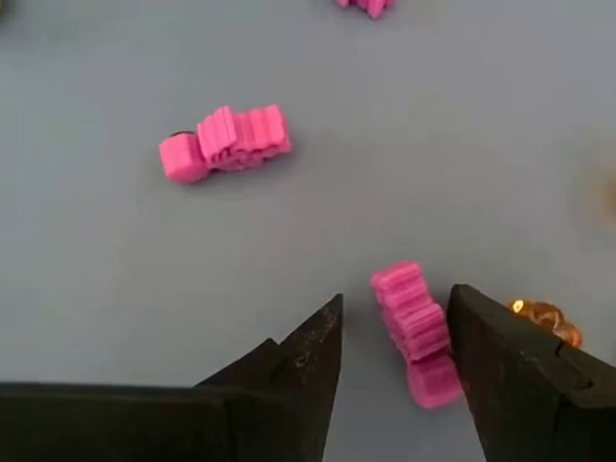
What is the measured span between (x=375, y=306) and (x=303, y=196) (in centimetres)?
3.5

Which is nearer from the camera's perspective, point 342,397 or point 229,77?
point 342,397

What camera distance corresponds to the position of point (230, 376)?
0.204 feet

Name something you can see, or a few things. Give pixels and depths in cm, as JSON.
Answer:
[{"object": "pink trinket", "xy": [416, 331], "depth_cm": 9.0}]

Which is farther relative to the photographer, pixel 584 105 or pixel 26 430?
pixel 584 105

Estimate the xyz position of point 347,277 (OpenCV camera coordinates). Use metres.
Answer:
(0.010, 0.012, 0.109)

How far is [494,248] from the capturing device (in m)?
0.107

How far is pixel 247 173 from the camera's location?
11.8 cm

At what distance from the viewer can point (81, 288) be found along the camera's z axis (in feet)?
0.380

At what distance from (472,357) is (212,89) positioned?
10.1 centimetres

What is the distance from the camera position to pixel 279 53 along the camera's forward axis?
0.410ft

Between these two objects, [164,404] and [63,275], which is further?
[63,275]

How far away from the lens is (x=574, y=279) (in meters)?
0.103

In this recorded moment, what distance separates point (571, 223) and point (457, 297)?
0.132 ft

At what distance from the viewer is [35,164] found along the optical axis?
0.125 metres

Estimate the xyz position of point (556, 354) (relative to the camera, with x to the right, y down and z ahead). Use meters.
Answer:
(0.041, 0.021, 0.064)

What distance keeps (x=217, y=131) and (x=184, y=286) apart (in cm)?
4.1

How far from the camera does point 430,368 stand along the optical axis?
93 millimetres
